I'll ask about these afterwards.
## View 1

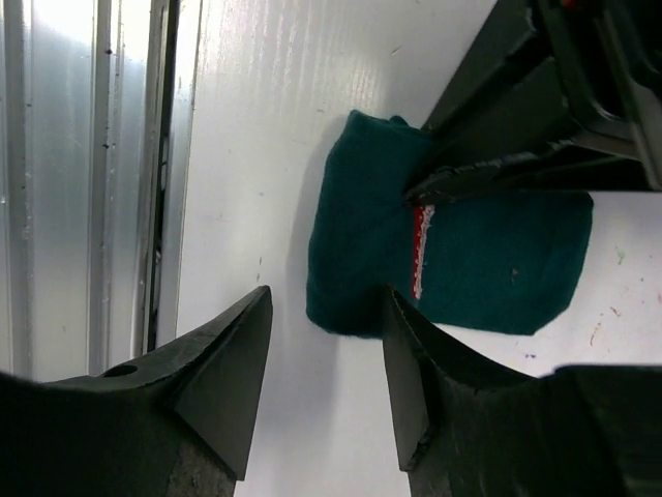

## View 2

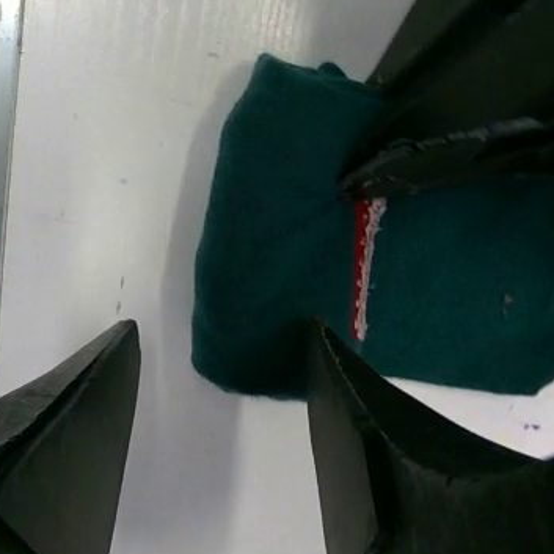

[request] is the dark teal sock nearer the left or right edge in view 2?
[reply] Right
